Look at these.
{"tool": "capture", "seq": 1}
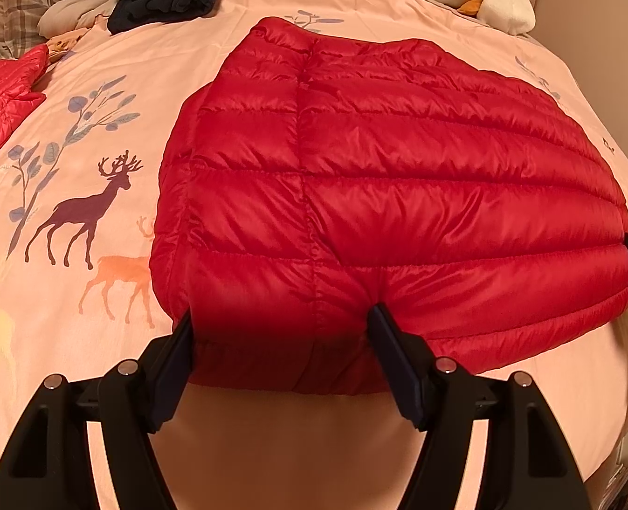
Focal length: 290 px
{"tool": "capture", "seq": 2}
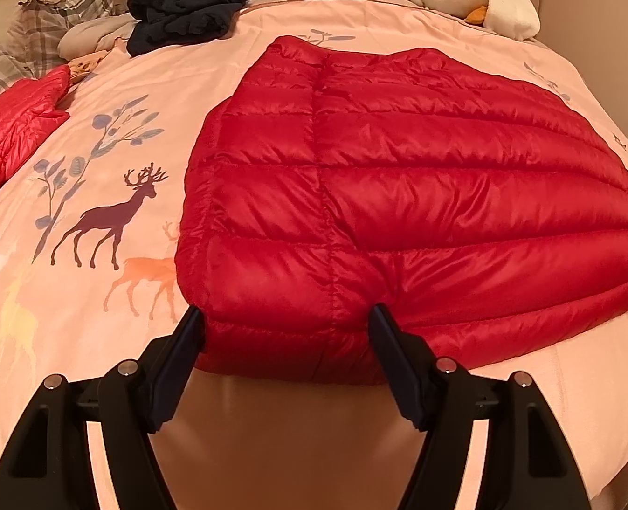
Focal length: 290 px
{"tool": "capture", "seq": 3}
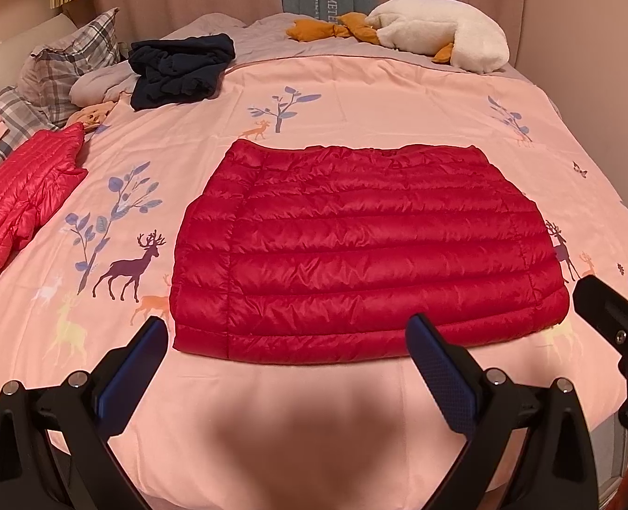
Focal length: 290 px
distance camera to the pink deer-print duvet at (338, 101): 59.0 cm.
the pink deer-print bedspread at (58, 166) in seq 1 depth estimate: 18.7 cm.
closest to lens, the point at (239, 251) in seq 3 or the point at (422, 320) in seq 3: The point at (422, 320) in seq 3.
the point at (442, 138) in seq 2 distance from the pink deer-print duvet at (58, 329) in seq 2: 25.4 cm.
